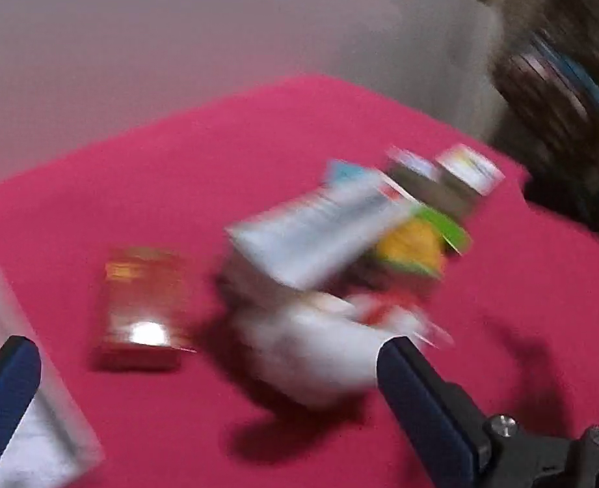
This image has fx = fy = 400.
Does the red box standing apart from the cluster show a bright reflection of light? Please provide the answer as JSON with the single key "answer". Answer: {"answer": "yes"}
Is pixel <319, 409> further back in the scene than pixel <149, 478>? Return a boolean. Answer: true
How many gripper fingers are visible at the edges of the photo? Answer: Two gripper fingers are visible.
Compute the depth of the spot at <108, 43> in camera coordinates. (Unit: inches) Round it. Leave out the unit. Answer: 13
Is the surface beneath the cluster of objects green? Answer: No, the surface is pinkish red.
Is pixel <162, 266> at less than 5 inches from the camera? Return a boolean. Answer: false
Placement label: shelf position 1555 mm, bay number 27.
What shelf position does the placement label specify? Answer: 1555 mm
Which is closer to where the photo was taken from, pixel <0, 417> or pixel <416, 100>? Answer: pixel <0, 417>
